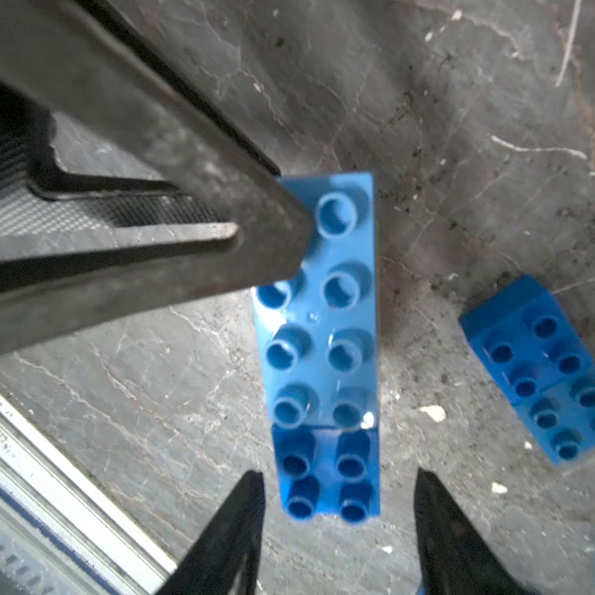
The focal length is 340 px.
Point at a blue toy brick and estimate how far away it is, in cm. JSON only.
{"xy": [524, 340], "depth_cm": 12.1}
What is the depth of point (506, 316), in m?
0.120
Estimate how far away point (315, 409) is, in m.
0.093
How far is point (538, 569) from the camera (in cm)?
18.3
